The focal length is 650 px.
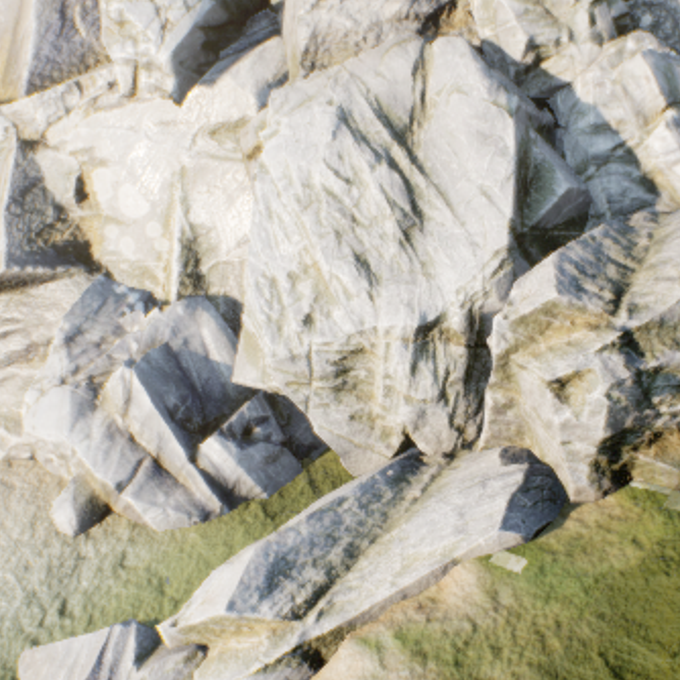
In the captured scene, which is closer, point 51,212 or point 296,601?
point 296,601

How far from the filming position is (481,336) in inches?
332

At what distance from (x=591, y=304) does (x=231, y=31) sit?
9.58 metres

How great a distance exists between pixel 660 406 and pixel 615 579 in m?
1.89

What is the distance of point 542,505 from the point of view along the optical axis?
726cm

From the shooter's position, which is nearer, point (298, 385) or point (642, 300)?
point (642, 300)

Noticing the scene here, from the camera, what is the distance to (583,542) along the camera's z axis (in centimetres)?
667

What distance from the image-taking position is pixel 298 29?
12.0 meters

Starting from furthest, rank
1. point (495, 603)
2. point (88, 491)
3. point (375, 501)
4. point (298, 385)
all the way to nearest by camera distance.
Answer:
point (88, 491)
point (298, 385)
point (375, 501)
point (495, 603)

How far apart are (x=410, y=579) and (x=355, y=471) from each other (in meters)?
2.76

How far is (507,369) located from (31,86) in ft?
40.1

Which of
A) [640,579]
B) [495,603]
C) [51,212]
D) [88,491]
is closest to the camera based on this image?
[640,579]

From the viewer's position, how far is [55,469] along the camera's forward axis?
12.0m

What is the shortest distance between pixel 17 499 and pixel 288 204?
700cm

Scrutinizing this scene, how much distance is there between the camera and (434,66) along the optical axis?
10667 millimetres

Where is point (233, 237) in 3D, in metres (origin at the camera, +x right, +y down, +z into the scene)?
(-1.84, -1.79, 12.09)

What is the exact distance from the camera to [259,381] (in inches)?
407

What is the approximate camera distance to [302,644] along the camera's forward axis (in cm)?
722

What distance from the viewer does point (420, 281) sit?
8.80 metres

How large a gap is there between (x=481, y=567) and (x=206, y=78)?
1042 cm

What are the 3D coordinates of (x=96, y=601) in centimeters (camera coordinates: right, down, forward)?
(-342, 377, 951)

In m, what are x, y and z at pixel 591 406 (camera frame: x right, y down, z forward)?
(2.64, 0.70, 6.52)

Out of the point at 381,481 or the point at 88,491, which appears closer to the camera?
the point at 381,481
